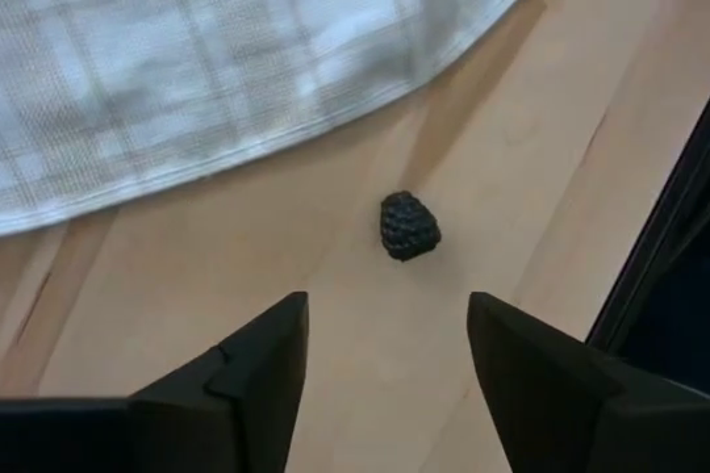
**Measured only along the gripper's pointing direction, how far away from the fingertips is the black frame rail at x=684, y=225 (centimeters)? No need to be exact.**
11 centimetres

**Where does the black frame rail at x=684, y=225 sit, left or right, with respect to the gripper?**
right

